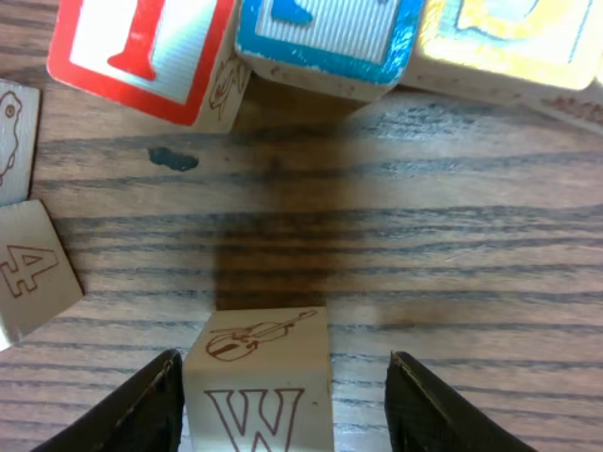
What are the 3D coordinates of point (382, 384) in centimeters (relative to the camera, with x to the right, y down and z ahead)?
(2.3, 4.4, 11.5)

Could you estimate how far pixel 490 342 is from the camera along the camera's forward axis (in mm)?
111

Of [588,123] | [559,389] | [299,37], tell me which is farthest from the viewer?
[559,389]

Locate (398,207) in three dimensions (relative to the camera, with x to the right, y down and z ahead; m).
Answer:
(0.025, -0.005, 0.105)

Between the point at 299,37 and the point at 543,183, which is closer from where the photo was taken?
the point at 299,37

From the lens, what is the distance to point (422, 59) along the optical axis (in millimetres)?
71

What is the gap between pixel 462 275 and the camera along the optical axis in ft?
0.354

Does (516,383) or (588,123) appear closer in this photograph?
(588,123)

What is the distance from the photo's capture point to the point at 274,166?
103 mm

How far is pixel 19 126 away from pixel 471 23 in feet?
0.334

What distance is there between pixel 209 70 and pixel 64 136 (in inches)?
2.27

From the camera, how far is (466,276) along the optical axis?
0.108 m

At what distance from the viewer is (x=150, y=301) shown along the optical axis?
4.44 inches

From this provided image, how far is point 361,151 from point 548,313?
0.065 meters

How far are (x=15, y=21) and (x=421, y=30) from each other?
0.100m

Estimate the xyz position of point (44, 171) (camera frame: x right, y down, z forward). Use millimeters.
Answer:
(-70, -15, 106)

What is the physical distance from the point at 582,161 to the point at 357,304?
6.5cm

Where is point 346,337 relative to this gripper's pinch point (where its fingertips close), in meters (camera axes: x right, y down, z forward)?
(0.017, -0.004, 0.018)

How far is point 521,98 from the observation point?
0.084 metres

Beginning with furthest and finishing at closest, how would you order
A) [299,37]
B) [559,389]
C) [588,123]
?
[559,389], [588,123], [299,37]

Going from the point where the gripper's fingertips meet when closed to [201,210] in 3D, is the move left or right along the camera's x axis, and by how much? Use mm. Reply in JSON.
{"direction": "left", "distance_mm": 22}

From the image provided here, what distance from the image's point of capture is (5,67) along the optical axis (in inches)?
4.01

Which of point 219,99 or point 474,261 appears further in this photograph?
point 474,261

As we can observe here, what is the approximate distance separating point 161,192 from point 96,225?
21mm

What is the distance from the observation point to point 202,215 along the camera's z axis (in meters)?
0.107

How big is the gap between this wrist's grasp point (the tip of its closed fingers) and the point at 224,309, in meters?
0.027

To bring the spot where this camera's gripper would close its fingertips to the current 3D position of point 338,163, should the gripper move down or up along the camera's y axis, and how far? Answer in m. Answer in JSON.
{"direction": "up", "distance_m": 0.050}
